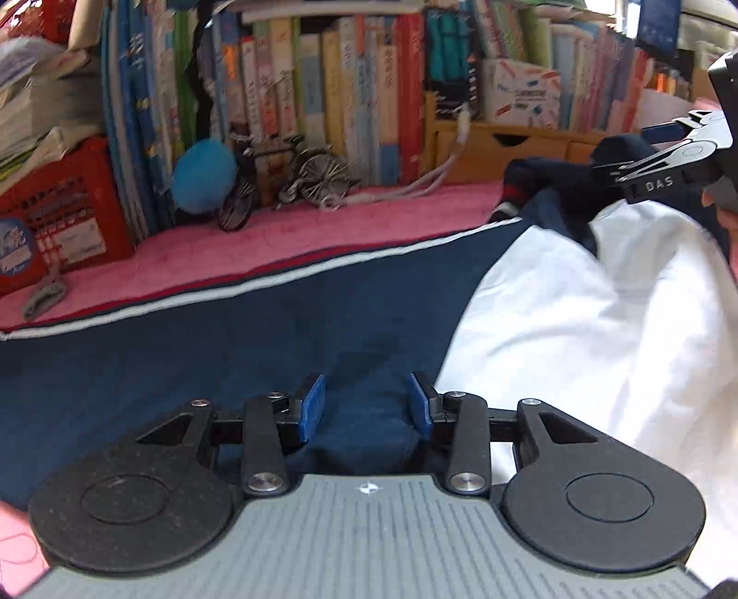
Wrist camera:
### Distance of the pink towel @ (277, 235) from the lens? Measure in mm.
Around 326 mm

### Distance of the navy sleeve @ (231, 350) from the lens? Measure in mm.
Around 180 mm

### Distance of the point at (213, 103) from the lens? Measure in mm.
Around 284 mm

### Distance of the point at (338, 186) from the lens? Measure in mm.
Around 383 mm

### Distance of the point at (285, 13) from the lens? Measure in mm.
Around 264 mm

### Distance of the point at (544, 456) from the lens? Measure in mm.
Around 64 mm

